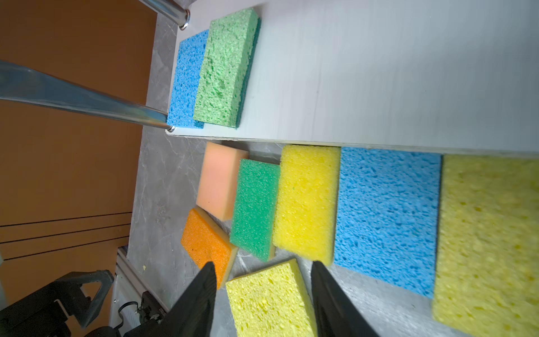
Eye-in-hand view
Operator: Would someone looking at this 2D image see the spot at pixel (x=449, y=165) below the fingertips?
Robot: No.
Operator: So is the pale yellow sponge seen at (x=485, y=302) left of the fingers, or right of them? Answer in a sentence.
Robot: To grasp the pale yellow sponge seen at (x=485, y=302), the jaws have to slide right.
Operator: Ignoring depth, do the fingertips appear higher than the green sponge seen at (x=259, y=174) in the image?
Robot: No.
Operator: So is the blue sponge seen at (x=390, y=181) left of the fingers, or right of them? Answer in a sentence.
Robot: To grasp the blue sponge seen at (x=390, y=181), the jaws have to slide right.
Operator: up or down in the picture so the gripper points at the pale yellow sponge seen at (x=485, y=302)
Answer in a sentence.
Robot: In the camera picture, the vertical way to aim at the pale yellow sponge seen at (x=485, y=302) is down.
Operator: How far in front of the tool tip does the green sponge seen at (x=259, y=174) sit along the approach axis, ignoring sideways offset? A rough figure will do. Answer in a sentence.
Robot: Along the tool axis, the green sponge seen at (x=259, y=174) sits beyond the tool tip by 6 inches.
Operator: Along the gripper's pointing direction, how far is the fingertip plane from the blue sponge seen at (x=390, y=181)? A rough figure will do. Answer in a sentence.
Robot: Moving straight along its axis, the tool tip reaches the level of the blue sponge seen at (x=390, y=181) after 3 inches.
